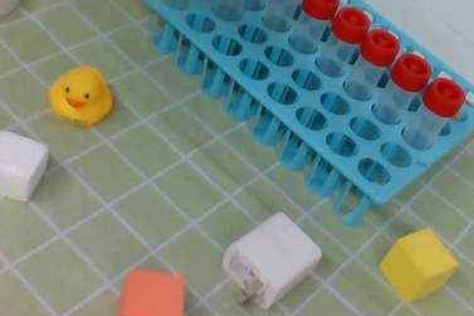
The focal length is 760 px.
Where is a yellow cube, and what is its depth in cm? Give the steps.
Pixel: (418, 265)
Edges: (392, 284), (443, 245)
Apparent size = √((443 − 392)² + (284 − 245)²) = 64 px
Real size ≈ 4.7 cm
Depth = focal length × real size / apparent size = 760 × 4.7 / 64 = 55.8 cm
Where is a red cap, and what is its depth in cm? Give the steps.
Pixel: (443, 98)
Edges: (434, 113), (454, 81)
Apparent size = √((454 − 434)² + (113 − 81)²) = 38 px
Real size ≈ 3.0 cm
Depth = focal length × real size / apparent size = 760 × 3.0 / 38 = 60.0 cm
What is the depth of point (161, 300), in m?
0.460
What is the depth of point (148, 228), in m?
0.540
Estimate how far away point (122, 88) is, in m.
0.639
